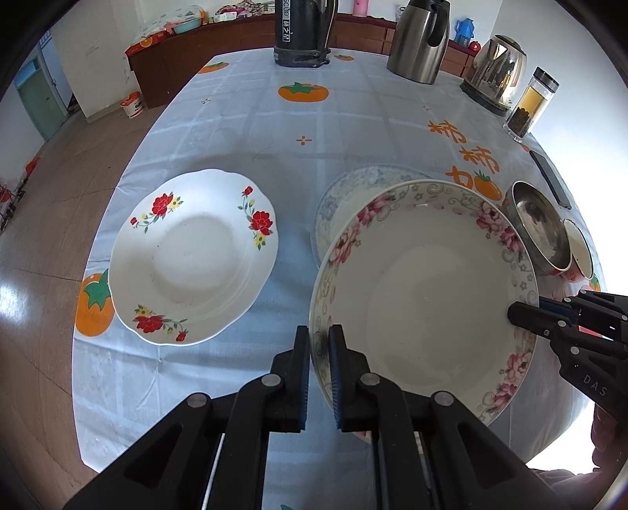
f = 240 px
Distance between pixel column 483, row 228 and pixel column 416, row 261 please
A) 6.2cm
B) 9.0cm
A) 6.2cm
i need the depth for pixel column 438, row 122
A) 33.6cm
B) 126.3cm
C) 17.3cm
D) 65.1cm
A) 33.6cm
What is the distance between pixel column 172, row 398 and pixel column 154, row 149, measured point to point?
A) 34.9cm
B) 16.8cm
A) 34.9cm
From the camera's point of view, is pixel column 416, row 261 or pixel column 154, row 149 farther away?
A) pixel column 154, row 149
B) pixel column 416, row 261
A) pixel column 154, row 149
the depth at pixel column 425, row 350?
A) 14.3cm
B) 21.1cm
A) 14.3cm
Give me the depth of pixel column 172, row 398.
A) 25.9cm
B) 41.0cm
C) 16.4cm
C) 16.4cm
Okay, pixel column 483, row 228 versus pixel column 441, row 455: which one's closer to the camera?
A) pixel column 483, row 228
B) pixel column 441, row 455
B) pixel column 441, row 455
